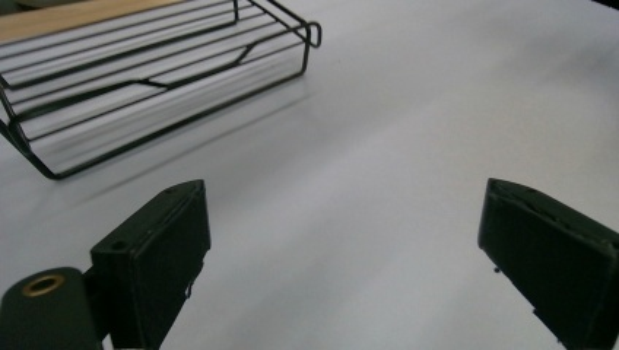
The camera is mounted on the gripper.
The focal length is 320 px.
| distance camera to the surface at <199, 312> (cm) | 15.1 |
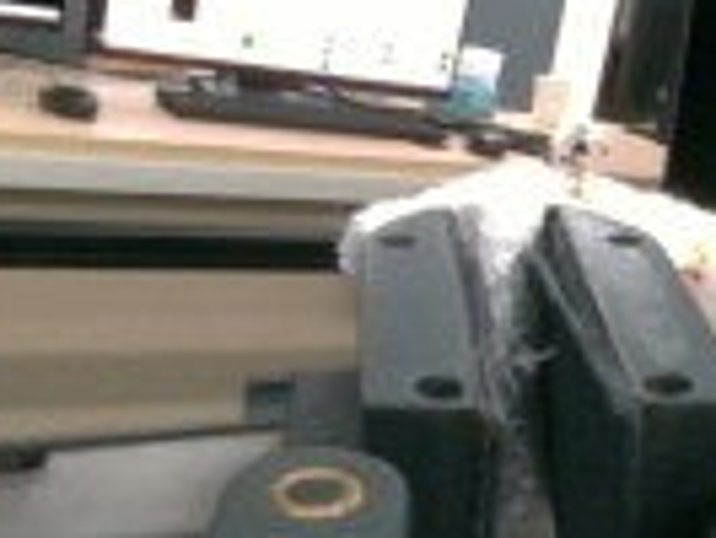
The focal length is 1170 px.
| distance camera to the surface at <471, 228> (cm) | 10.2 |
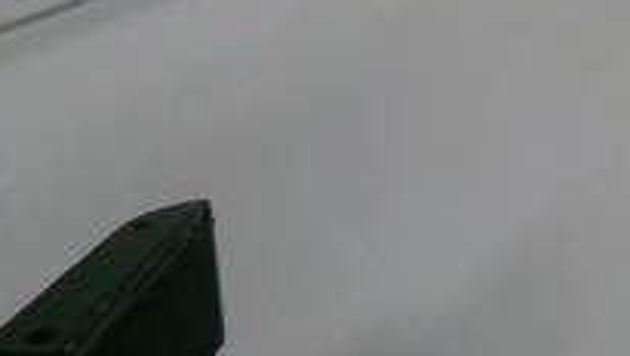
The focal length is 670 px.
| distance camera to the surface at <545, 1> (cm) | 20.7 |
